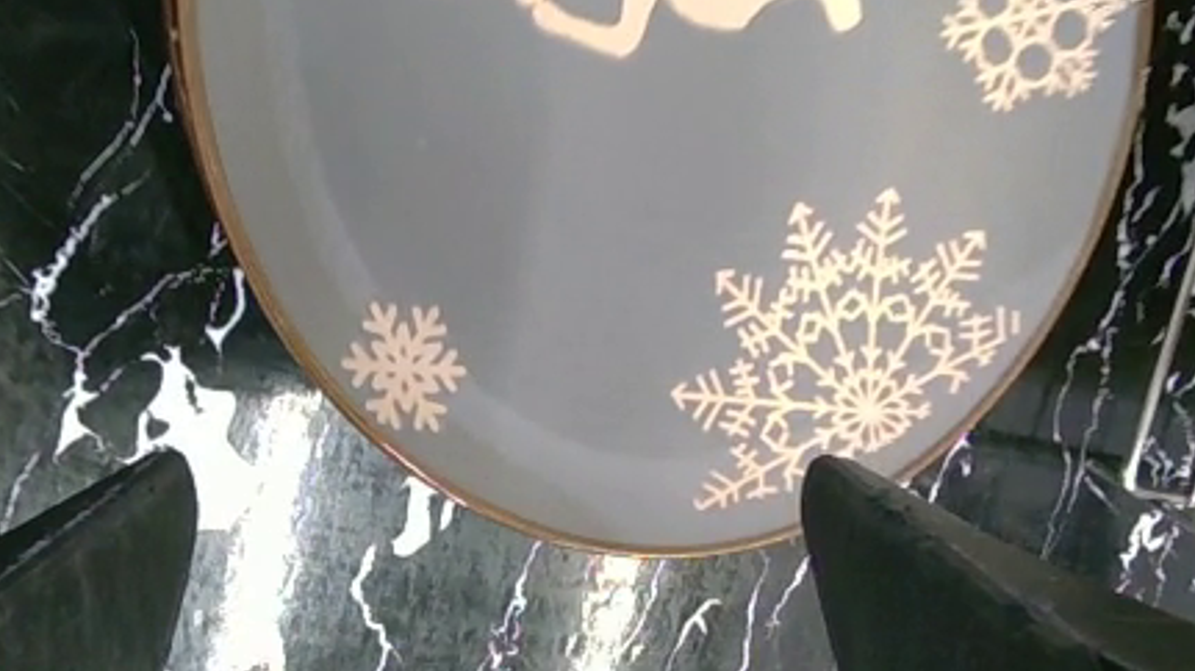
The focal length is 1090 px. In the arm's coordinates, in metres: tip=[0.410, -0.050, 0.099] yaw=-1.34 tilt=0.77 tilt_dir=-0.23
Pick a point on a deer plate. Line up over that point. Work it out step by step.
Deer plate: pixel (672, 84)
Going straight down, the gripper lands at: (394, 396)
Offset right in the picture ≈ 0.063 m
Offset up in the picture ≈ 0.057 m
Picture right, in the arm's axes = (cos(yaw), sin(yaw)) = (cos(-1.34), sin(-1.34)) = (0.229, -0.973)
Picture up, in the arm's axes = (-sin(yaw), cos(yaw)) = (0.973, 0.229)
Move = offset right * picture right + offset up * picture up = 0.063 * (0.229, -0.973) + 0.057 * (0.973, 0.229) = (0.070, -0.048) m
Target = tip + move = (0.410, -0.050) + (0.070, -0.048) = (0.480, -0.098) m
Distance to move = sqrt(0.070^2 + (-0.048)^2) = 0.085 m
Lined up already (within 0.02 m)? 0.085 >= 0.02, so no
